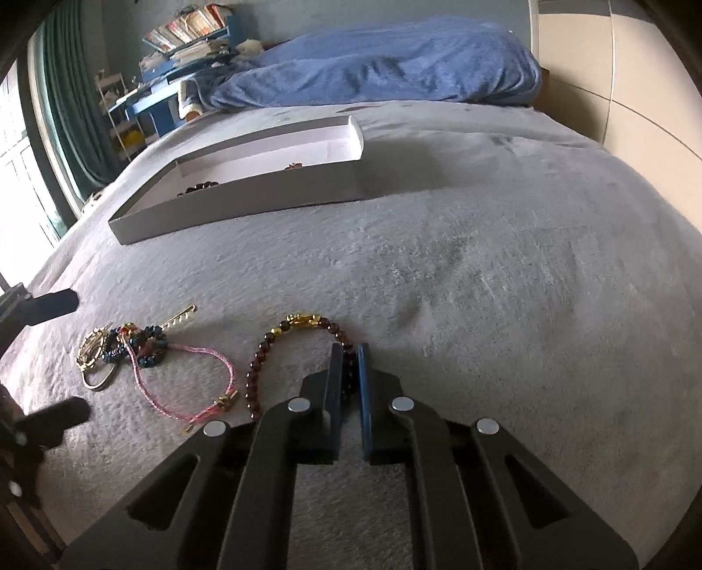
**How far away from the viewer does the spot at (279, 186) sit?**
209 millimetres

**How far off is the spot at (274, 84) from whoever took this picture?**
775 millimetres

**Which one is more in the foreground, the spot at (418, 105) or the spot at (552, 137)?**
the spot at (552, 137)

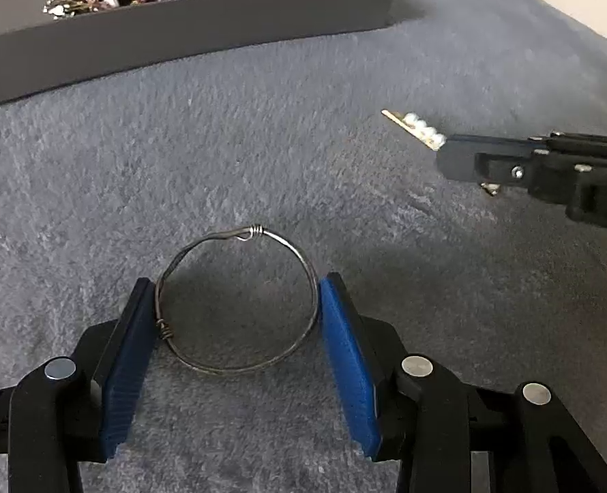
**How far away from the viewer does the spot at (237, 451) sit?**
103 millimetres

**How far off is the spot at (99, 384) from whoever took this picture?**
73 millimetres

**Which one is more in the foreground, the spot at (217, 327) or the spot at (419, 285)?**
the spot at (217, 327)

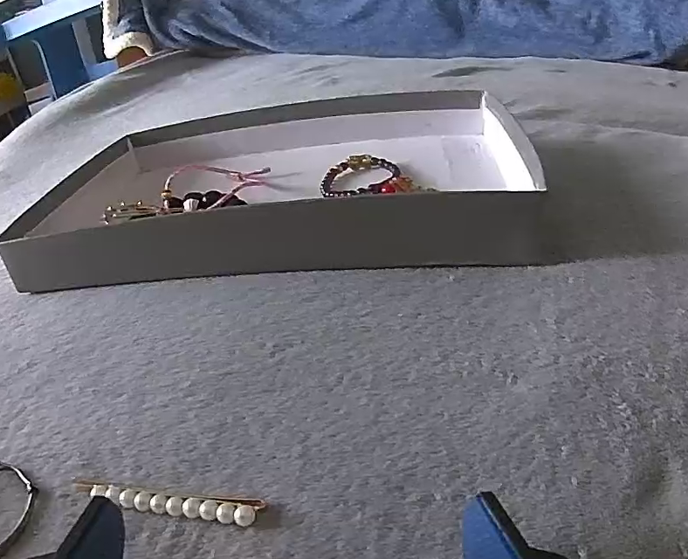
**How far away from the viewer does the spot at (658, 483) sit?**
131 millimetres

**How far off is the spot at (495, 513) from whoever took this picture?**
100 millimetres

**Which one is more in the foreground, the spot at (297, 360) or the spot at (143, 121)?**
the spot at (297, 360)

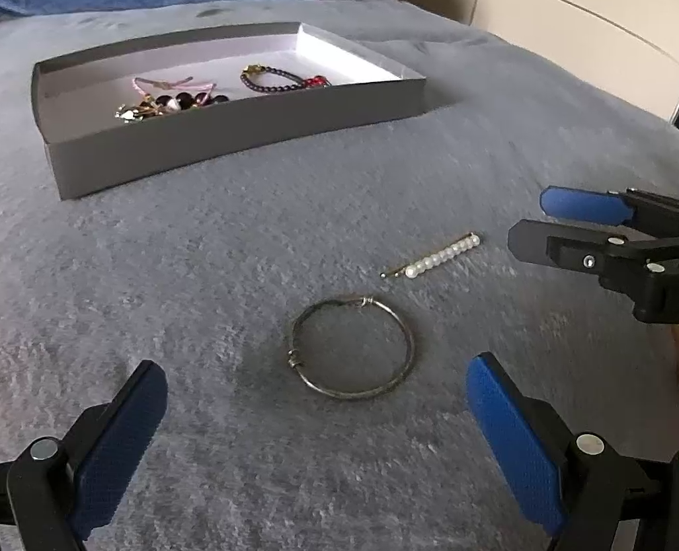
**How far away from the viewer does the spot at (325, 539) sit?**
102 millimetres

**How far off is the spot at (4, 236) from whoever took this picture?**
159 millimetres

**Which one is more in the foreground, the spot at (323, 490) or the spot at (63, 257)?**
the spot at (323, 490)

